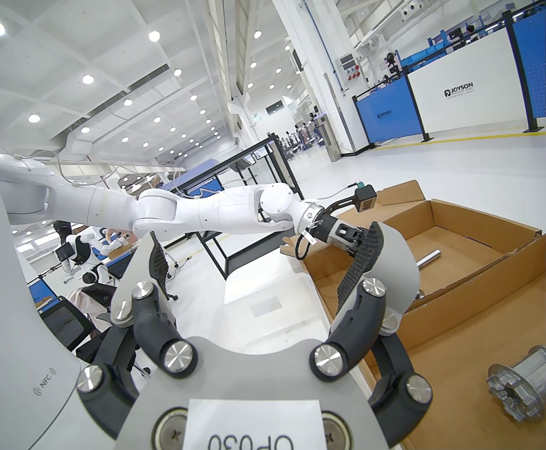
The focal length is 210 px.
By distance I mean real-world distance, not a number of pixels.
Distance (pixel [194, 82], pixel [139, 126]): 1.9 m
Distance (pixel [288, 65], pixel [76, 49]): 4.7 m
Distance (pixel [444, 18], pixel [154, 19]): 5.2 m
